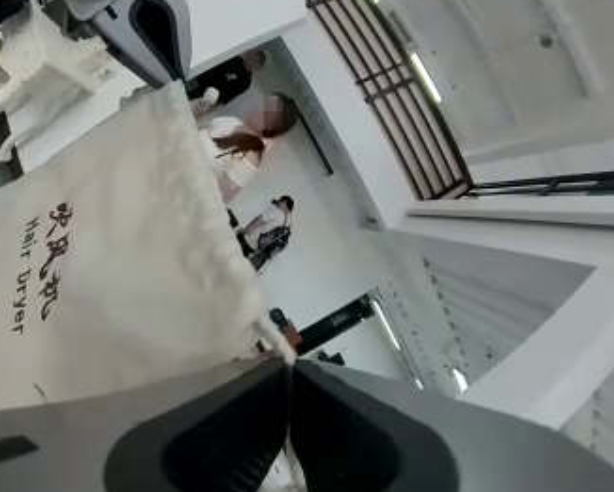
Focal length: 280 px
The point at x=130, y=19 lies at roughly 0.180 m from the camera.
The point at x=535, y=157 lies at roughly 3.345 m from the camera.
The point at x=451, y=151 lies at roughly 3.192 m from the camera.
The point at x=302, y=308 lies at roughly 4.372 m from the camera.
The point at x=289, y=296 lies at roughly 4.300 m from the camera.
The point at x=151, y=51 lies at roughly 0.206 m from the camera.
